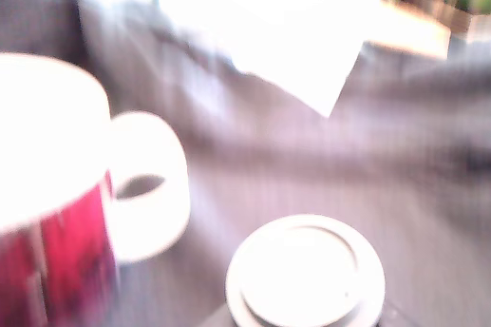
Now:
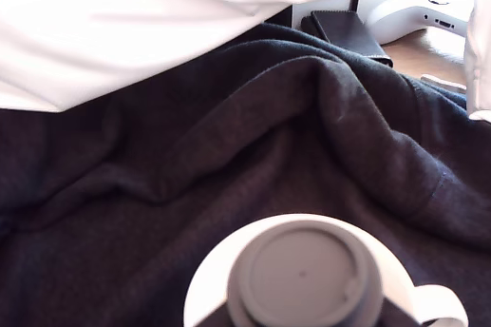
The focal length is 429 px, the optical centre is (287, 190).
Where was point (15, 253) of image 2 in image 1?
out of view
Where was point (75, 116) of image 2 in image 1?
out of view
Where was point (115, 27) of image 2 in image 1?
out of view
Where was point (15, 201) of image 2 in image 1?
out of view
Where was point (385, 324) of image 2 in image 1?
on the gripper
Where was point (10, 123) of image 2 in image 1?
out of view
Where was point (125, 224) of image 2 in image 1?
out of view
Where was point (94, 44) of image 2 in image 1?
out of view
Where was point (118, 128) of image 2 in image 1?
out of view
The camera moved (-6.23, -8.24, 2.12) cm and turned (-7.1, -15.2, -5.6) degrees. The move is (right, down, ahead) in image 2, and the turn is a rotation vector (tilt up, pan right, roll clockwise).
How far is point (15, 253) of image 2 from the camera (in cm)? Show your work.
Match in image 1: out of view, so can't triangulate
Estimated depth ≈ 24.5 cm
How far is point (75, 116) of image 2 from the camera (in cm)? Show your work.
Match in image 1: out of view, so can't triangulate
Estimated depth ≈ 29.5 cm
